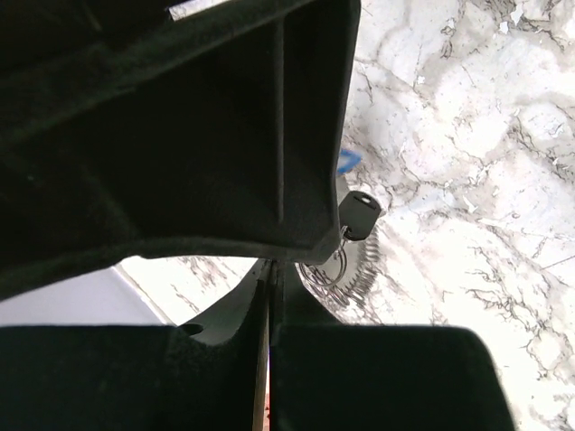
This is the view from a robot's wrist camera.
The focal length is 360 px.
(1) Estimate depth: the spot at pixel column 91, row 195. I need it in millimetres. Use a full sentence.
Solution: The picture puts the spot at pixel column 91, row 195 at a depth of 49 mm.
(2) Please compare the spot at pixel column 307, row 312 and the spot at pixel column 498, row 327 and say which is nearer to the camera. Use a full sentence.
Solution: In the comparison between the spot at pixel column 307, row 312 and the spot at pixel column 498, row 327, the closer to the camera is the spot at pixel column 307, row 312.
(3) In terms of depth, which comes first from the camera: the spot at pixel column 195, row 352 or the spot at pixel column 188, row 183? Use a full sentence.
Solution: Of the spot at pixel column 195, row 352 and the spot at pixel column 188, row 183, the camera is closer to the spot at pixel column 195, row 352.
(4) How far is the spot at pixel column 221, row 154 from where the picture was taken in millimetres? Use a full sentence.
Solution: In camera coordinates, the spot at pixel column 221, row 154 has a depth of 72 mm.
(5) please estimate depth for the spot at pixel column 410, row 309
I need it in millimetres. Use a full sentence.
Solution: The z-distance from the camera to the spot at pixel column 410, row 309 is 427 mm.
(6) Judging from the image, how far is the spot at pixel column 188, row 183 from the spot at pixel column 498, row 327 in millimetres? Use a full sentence.
Solution: The real-world distance between the spot at pixel column 188, row 183 and the spot at pixel column 498, row 327 is approximately 437 mm.
(7) What's the as-the-crow-flies distance from the spot at pixel column 221, row 154 to the spot at pixel column 410, row 309 in millimetres? Use a full sentence.
Solution: From the spot at pixel column 221, row 154 to the spot at pixel column 410, row 309 it is 412 mm.
(8) I want to know how far the spot at pixel column 91, row 195 is from the spot at pixel column 195, row 352. I need it in millimetres. Use a full sentence.
Solution: Between the spot at pixel column 91, row 195 and the spot at pixel column 195, row 352, the distance is 27 mm.
